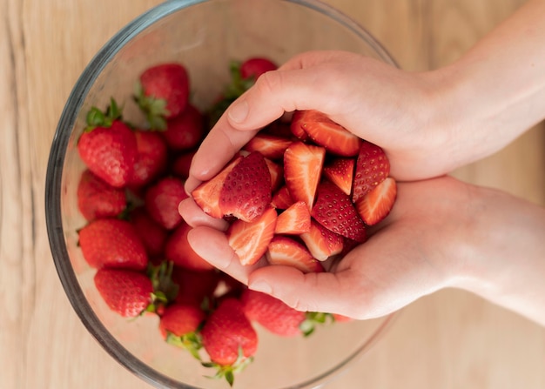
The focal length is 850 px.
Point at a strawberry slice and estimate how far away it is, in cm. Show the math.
Position in the image: (327, 133)
Endpoints: (297, 114), (358, 150)
Apparent span = √((358 − 297)² + (150 − 114)²) = 71 px
Actual span ≈ 3.5 cm
Depth = focal length × actual span ÷ apparent span = 850 × 3.5 ÷ 71 = 41.9 cm
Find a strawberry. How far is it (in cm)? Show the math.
Position in the image: (229, 339)
Endpoints: (228, 298), (229, 384)
Apparent span = √((229 − 228)² + (384 − 298)²) = 86 px
Actual span ≈ 4.3 cm
Depth = focal length × actual span ÷ apparent span = 850 × 4.3 ÷ 86 = 42.5 cm
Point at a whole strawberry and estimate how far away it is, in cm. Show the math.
Position in the image: (112, 244)
Endpoints: (79, 233), (147, 257)
Apparent span = √((147 − 79)² + (257 − 233)²) = 72 px
Actual span ≈ 3.5 cm
Depth = focal length × actual span ÷ apparent span = 850 × 3.5 ÷ 72 = 41.3 cm
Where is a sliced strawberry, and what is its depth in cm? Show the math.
Position in the image: (246, 189)
Endpoints: (237, 217), (259, 153)
Apparent span = √((259 − 237)² + (217 − 153)²) = 68 px
Actual span ≈ 3.2 cm
Depth = focal length × actual span ÷ apparent span = 850 × 3.2 ÷ 68 = 40.0 cm
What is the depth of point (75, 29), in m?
0.437
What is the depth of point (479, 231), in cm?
43.1
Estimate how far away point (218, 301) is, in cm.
44.6
